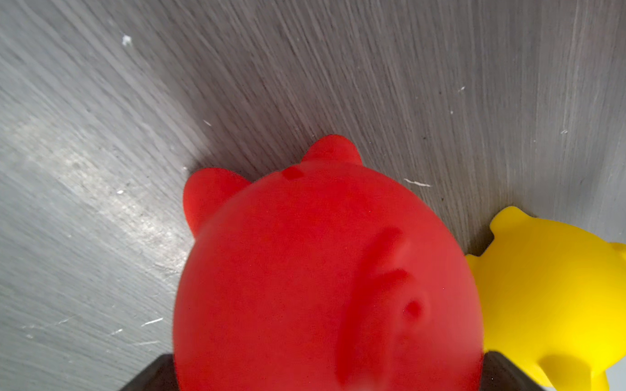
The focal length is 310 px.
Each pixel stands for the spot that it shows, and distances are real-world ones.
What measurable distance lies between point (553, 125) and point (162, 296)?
10.51 inches

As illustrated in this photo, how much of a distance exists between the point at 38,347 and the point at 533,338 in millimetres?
281

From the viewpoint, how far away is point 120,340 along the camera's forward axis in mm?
170

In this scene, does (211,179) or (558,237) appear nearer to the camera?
(211,179)

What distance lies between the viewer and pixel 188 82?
4.63 inches

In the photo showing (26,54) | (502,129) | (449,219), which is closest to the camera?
(26,54)

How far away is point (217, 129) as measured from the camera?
130mm

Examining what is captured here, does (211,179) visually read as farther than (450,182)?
No

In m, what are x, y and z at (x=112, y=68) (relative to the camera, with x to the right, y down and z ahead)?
(-0.069, -0.041, 0.108)

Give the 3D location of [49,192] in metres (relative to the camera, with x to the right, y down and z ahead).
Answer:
(-0.101, -0.001, 0.121)

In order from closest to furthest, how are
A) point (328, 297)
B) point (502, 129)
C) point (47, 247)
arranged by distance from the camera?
point (328, 297), point (47, 247), point (502, 129)

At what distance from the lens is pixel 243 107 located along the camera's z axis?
0.424 feet

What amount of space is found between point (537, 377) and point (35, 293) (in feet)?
0.946

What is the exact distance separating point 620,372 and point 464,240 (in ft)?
2.322

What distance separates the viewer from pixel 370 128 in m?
0.155

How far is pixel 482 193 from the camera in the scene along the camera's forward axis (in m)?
0.216

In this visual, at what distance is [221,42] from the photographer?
0.376ft

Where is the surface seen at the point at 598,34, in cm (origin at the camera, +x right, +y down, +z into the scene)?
(17.0, -9.0, 17.6)

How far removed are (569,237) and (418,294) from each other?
0.641ft

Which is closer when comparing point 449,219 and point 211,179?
point 211,179

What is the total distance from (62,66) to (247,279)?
3.66 inches

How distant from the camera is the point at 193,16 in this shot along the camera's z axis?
0.108m

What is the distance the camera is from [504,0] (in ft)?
0.473
